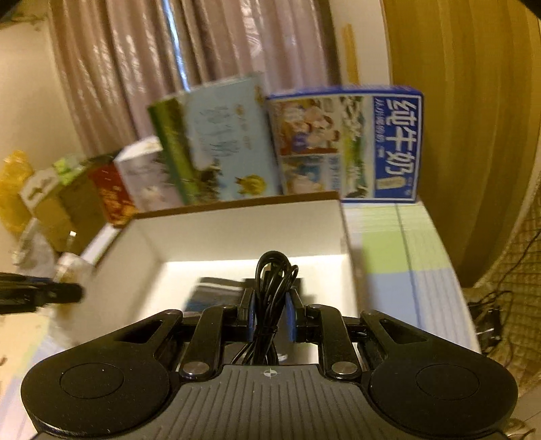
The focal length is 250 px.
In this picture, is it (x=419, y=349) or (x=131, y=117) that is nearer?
(x=419, y=349)

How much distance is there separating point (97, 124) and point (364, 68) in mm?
1738

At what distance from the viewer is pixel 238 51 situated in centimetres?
103.8

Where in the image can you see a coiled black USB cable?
(272, 288)

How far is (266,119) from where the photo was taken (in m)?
0.41

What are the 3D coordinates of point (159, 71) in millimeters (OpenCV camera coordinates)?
(-615, -908, 1102)

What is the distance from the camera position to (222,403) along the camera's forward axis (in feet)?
0.15

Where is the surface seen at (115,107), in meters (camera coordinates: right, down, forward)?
(-0.961, -0.784, 1.217)

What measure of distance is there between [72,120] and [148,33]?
908 mm

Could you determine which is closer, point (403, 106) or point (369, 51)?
point (403, 106)

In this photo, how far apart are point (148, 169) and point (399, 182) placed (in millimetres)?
501

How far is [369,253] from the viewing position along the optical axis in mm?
381

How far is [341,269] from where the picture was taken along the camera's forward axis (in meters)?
0.36

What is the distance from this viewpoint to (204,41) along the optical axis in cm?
100.6

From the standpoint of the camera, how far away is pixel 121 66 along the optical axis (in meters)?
1.07

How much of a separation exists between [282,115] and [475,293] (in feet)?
2.37

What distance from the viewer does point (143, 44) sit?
0.99m

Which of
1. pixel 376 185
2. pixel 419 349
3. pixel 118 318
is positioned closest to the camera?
pixel 419 349
